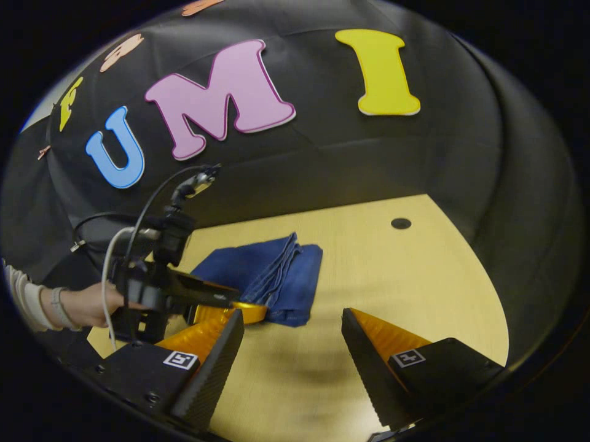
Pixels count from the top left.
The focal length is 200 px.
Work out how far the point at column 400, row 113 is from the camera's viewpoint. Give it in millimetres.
341 mm from the camera.
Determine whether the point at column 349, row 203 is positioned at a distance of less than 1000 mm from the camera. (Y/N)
Y.
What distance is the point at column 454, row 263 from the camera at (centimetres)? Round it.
Approximately 28 cm.
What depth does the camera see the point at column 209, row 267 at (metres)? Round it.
Close to 0.44 m.
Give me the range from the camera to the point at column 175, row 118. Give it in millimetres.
I'd say 376 mm.
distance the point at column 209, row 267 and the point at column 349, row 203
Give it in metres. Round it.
Roughly 0.43 m.
